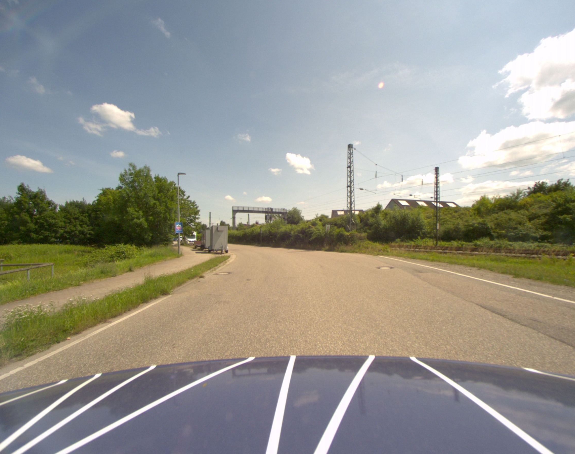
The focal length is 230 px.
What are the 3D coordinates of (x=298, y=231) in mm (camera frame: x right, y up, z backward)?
(1382, -573, -29177)

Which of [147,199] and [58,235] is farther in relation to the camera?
[58,235]

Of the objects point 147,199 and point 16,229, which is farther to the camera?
point 16,229

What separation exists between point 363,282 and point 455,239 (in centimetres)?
3349

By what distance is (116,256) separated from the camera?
17923 mm

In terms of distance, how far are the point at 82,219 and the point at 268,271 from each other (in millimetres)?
50556

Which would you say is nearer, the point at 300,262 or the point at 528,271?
the point at 528,271

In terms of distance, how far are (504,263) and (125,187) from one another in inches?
1365

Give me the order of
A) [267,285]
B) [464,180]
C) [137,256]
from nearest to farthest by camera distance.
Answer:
[267,285], [137,256], [464,180]

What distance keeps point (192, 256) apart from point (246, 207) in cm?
4556

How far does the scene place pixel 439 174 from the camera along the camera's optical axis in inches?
1226

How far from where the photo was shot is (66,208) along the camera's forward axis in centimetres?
4407

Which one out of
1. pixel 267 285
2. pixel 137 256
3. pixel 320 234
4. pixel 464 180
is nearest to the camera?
pixel 267 285

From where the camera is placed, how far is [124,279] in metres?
10.2

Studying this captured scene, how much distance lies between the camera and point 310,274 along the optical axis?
9.73 meters

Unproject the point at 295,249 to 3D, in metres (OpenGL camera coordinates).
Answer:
(0.94, -2.58, -26.58)

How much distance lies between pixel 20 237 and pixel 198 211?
26.1m

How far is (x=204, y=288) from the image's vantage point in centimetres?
817

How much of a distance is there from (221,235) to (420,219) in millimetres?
32077

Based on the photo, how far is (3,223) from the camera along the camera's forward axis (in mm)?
39305

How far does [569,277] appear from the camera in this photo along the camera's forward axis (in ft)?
25.9

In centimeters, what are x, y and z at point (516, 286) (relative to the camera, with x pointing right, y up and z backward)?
(705, -183, -689)

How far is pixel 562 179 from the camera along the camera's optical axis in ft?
105
